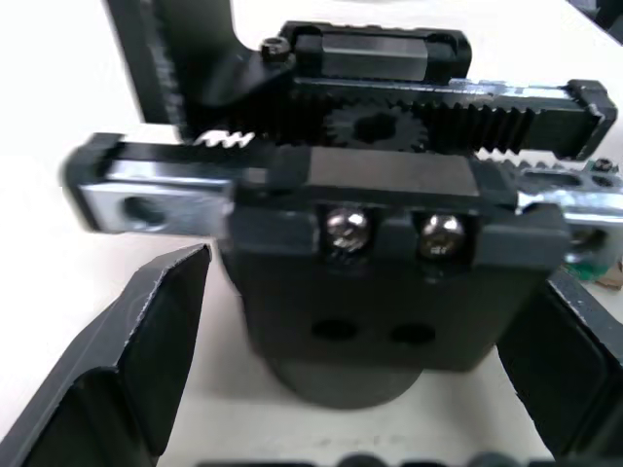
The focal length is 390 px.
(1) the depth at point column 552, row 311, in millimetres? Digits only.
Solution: 68
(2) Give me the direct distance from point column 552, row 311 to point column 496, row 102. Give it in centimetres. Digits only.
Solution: 3.8
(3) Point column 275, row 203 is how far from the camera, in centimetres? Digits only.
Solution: 4.7
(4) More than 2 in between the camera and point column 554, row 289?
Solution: Yes
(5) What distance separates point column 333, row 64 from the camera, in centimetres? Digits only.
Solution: 6.5
